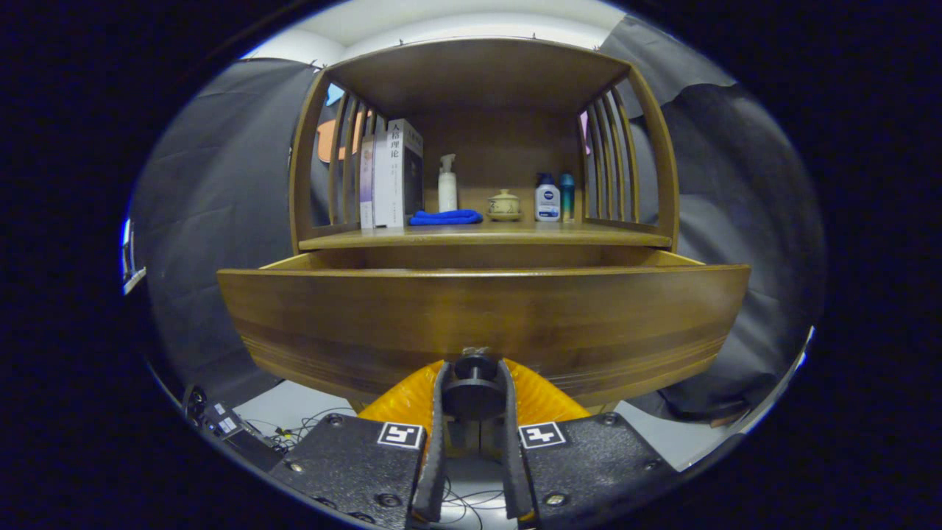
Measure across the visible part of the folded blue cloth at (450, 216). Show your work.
True span ≈ 14.6 cm
Edges: (409, 218), (482, 216)
Span in pixels = √((482 − 409)² + (218 − 216)²) = 73 px
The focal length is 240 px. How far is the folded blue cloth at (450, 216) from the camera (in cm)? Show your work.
Depth = focal length × true span ÷ span in pixels = 240 × 14.6 ÷ 73 = 48.0 cm
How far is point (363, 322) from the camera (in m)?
0.14
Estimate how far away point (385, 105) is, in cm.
42.5
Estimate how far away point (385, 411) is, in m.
0.08
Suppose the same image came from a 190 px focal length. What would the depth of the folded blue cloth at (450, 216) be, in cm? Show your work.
Depth = focal length × true span ÷ span in pixels = 190 × 14.6 ÷ 73 = 38.0 cm
